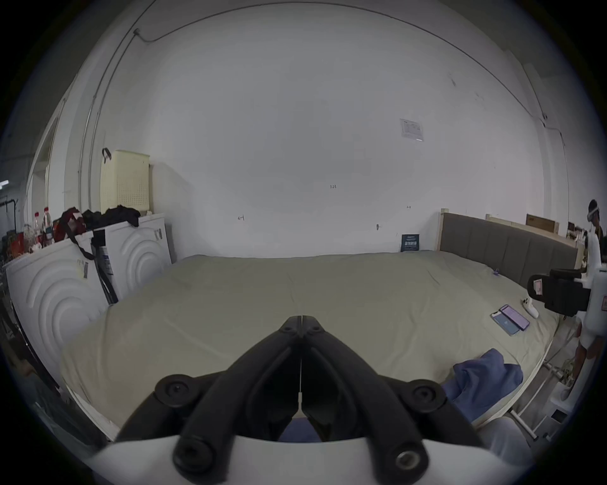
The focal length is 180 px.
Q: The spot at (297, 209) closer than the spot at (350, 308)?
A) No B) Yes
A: A)
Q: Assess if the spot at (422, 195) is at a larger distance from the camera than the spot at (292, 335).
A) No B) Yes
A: B)
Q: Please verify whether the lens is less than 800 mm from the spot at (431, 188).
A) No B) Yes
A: A)
